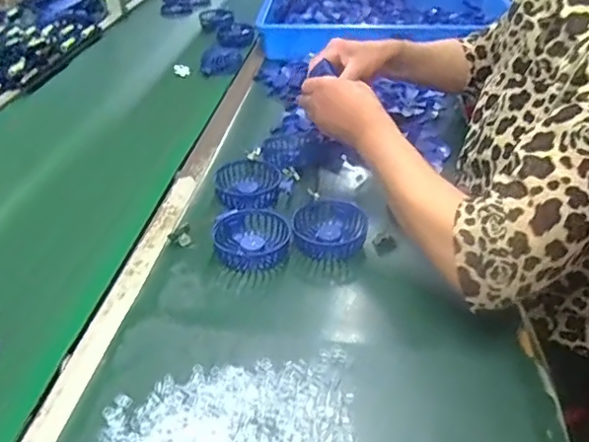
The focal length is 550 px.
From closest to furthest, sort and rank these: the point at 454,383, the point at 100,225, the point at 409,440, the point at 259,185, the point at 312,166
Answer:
the point at 409,440 < the point at 454,383 < the point at 259,185 < the point at 312,166 < the point at 100,225

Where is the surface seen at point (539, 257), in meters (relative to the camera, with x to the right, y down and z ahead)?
(0.212, 0.031, 0.478)

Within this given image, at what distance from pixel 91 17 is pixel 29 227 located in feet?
2.377

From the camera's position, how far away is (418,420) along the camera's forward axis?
469mm

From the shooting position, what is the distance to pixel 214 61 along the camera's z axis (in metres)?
1.104

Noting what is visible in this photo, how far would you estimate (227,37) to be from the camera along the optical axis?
50.23 inches

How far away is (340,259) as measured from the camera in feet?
2.050

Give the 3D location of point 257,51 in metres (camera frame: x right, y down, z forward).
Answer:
(-0.077, -0.357, 1.163)

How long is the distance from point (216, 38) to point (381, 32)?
0.391 metres

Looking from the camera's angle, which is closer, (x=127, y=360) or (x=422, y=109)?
(x=127, y=360)

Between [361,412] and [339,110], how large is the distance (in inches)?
13.59

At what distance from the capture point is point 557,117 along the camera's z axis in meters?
0.486

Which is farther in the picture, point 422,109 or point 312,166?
point 422,109

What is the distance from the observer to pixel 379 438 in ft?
1.483

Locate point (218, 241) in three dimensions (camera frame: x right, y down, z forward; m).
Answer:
(-0.088, 0.023, 0.635)

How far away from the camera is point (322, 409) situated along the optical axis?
18.35 inches

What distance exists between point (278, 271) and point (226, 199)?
0.461 feet

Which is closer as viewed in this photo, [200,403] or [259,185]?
[200,403]

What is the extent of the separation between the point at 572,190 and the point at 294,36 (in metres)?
0.803

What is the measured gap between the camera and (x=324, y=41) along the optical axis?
114.8cm

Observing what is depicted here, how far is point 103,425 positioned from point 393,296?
0.311 m

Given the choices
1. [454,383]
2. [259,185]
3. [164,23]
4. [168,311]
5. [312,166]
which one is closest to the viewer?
[454,383]

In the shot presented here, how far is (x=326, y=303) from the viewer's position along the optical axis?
578 mm
